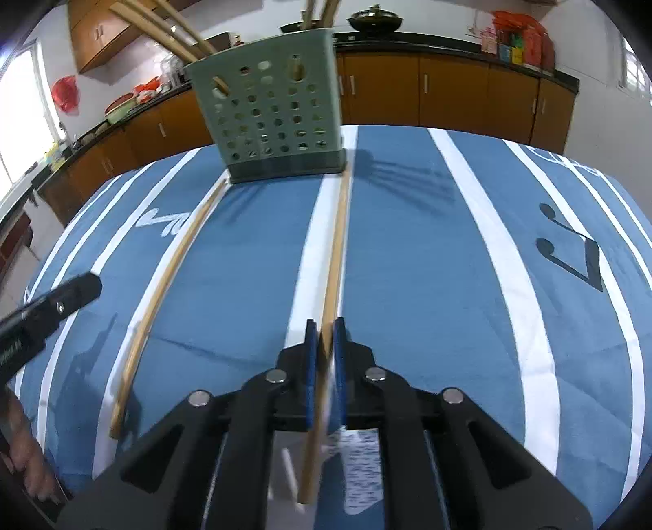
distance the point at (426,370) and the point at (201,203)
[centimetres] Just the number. 26
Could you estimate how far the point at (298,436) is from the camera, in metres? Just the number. 0.10
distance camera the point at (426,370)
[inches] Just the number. 4
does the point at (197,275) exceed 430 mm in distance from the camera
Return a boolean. False
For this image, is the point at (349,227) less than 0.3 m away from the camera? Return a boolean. True
